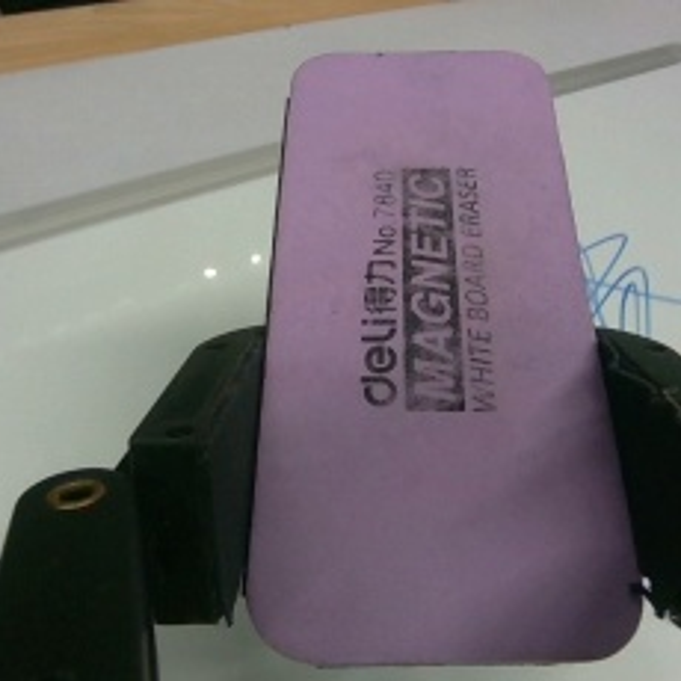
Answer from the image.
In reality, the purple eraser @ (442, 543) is 4.6 cm wide.
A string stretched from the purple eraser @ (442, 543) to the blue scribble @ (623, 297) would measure 19.3 cm.
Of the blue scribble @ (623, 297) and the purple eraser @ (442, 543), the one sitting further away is the blue scribble.
